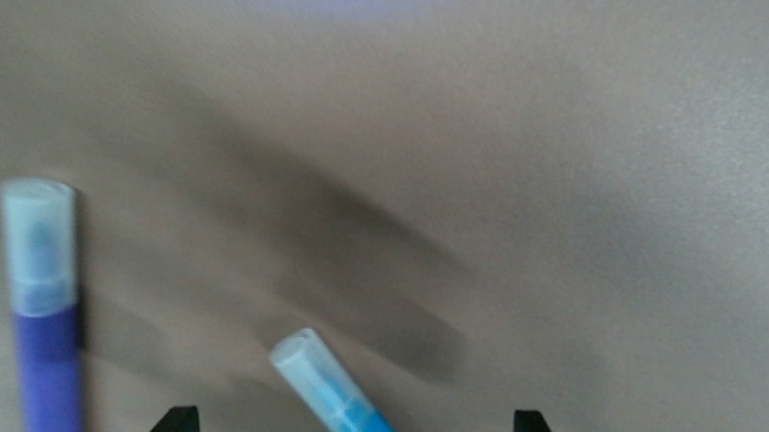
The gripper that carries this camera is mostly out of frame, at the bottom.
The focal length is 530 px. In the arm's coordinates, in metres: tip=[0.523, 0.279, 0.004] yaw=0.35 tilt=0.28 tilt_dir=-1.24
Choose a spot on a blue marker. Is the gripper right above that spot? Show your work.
Blue marker: pixel (301, 357)
Where the gripper would land: (363, 411)
Error right in the picture: about -0.018 m
Error up in the picture: about 0.020 m
Picture right, in the arm's axes = (cos(yaw), sin(yaw)) = (cos(0.35), sin(0.35)) = (0.939, 0.343)
Picture up, in the arm's axes = (-sin(yaw), cos(yaw)) = (-0.343, 0.939)
Move = error right * picture right + error up * picture up = -0.018 * (0.939, 0.343) + 0.020 * (-0.343, 0.939) = (-0.024, 0.013) m
Goal = tip + move = (0.523, 0.279) + (-0.024, 0.013) = (0.499, 0.292) m
Distance to move = sqrt((-0.024)^2 + 0.013^2) = 0.027 m
Lined up (within 0.02 m)? 0.027 >= 0.02, so no
